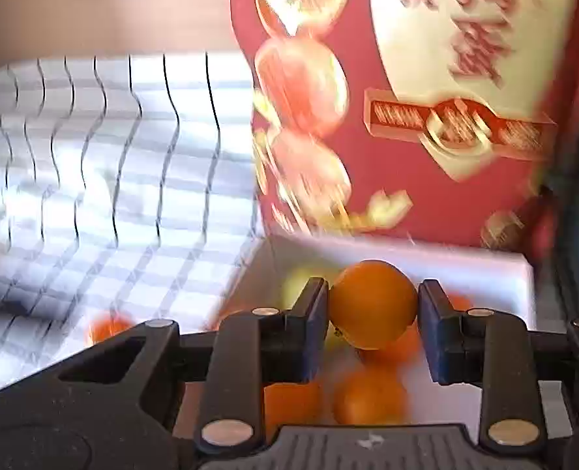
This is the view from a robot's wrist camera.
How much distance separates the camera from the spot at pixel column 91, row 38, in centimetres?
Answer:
approximately 46.2 cm
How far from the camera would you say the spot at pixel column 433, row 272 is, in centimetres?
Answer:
approximately 33.7 cm
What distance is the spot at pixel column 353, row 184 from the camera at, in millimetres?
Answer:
approximately 337 mm
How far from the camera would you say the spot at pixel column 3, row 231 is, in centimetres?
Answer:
approximately 50.1 cm
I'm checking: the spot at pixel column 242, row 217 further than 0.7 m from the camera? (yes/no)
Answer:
no
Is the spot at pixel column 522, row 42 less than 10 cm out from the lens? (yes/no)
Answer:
no
